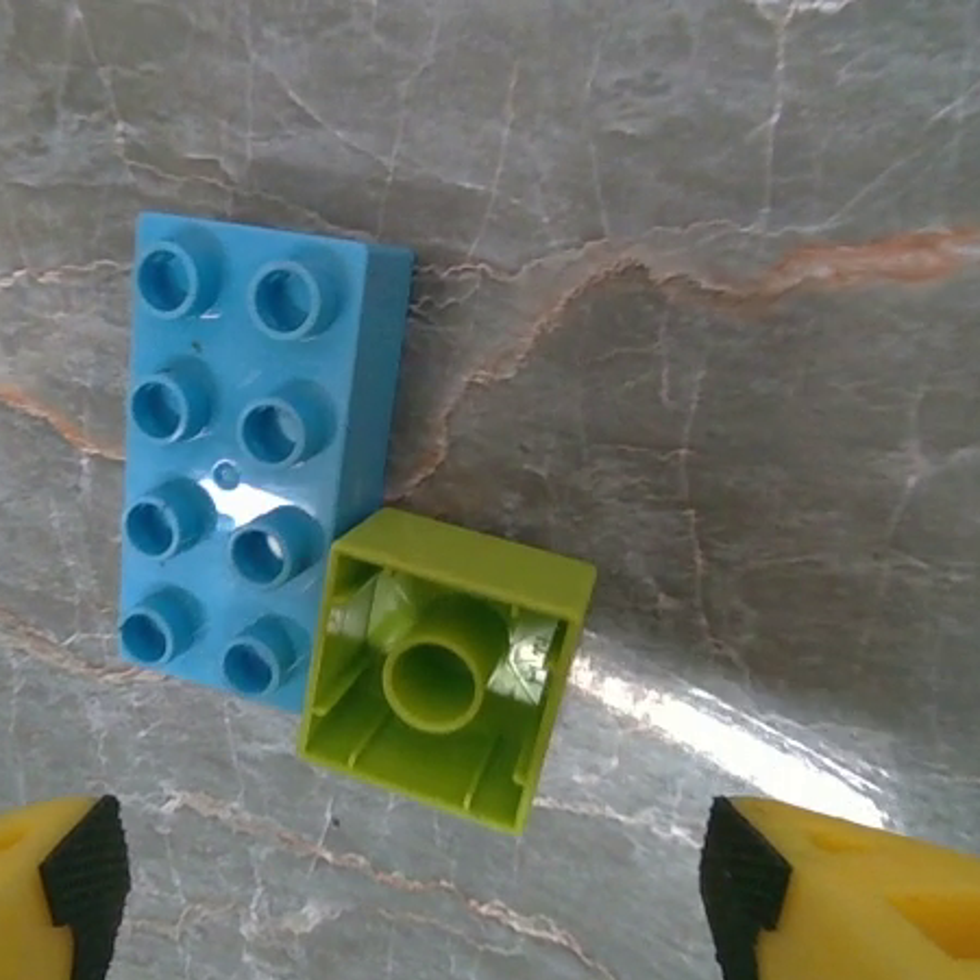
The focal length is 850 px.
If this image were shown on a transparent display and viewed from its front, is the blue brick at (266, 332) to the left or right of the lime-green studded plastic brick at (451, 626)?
left

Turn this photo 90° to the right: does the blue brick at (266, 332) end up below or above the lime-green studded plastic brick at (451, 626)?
above

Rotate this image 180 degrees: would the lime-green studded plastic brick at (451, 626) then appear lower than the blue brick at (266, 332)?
no

